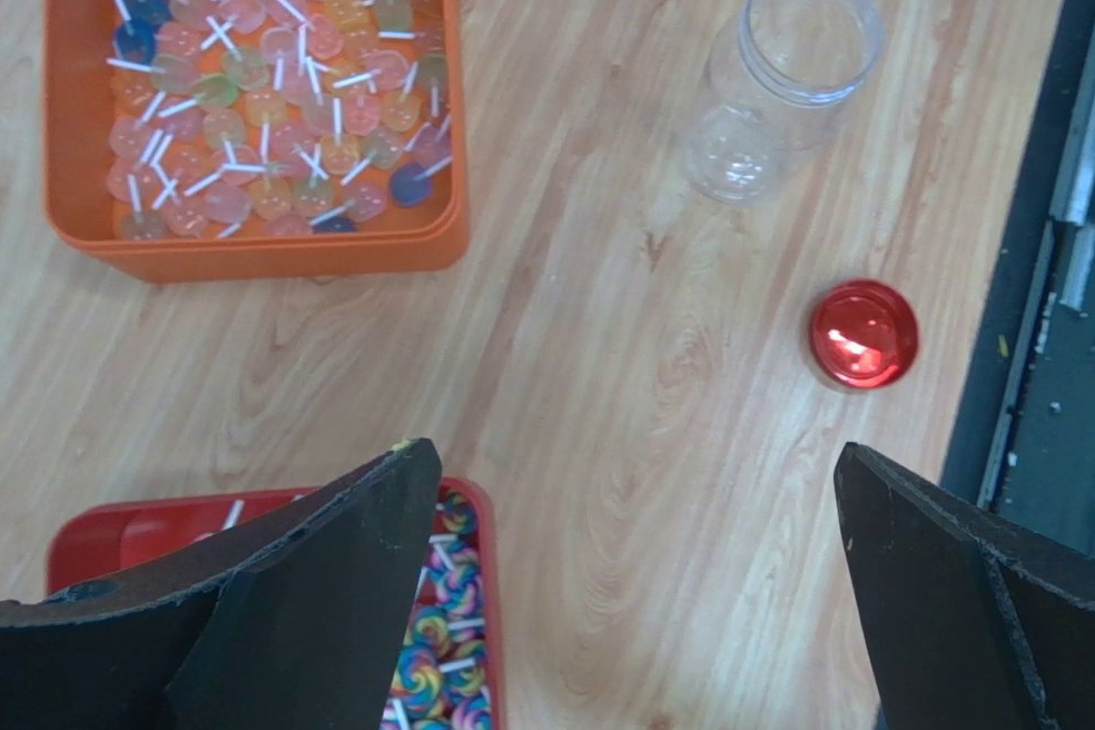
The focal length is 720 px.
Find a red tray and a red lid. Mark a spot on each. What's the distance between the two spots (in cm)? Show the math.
Red tray: pixel (121, 535), depth ≈ 34.1 cm
Red lid: pixel (864, 332), depth ≈ 42.6 cm
Gap across the image ≈ 39.3 cm
Depth gap = 42.6 - 34.1 = 8.5 cm
Distance = √(gap across the image² + depth gap²) = √(39.3² + 8.5²) = 40.2 cm
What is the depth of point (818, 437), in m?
0.417
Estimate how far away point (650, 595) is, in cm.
39.1
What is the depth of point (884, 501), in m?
0.122
